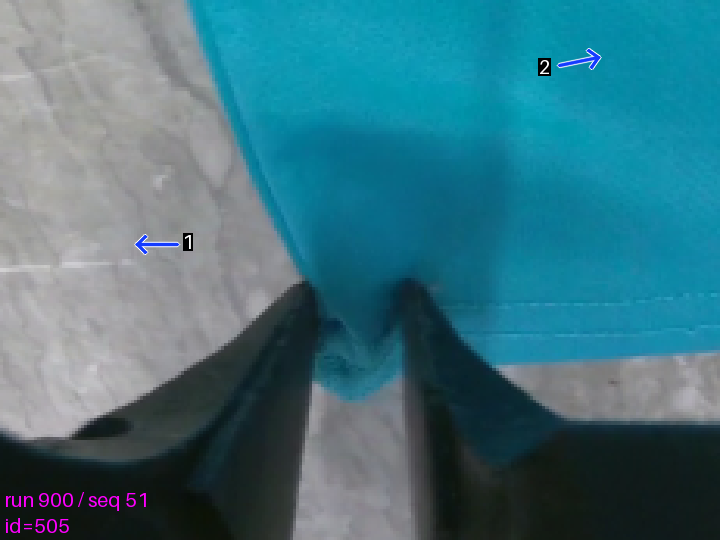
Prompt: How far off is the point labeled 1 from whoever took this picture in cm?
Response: 14.8

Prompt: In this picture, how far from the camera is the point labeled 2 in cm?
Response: 11.5

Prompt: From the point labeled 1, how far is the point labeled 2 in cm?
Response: 9.8

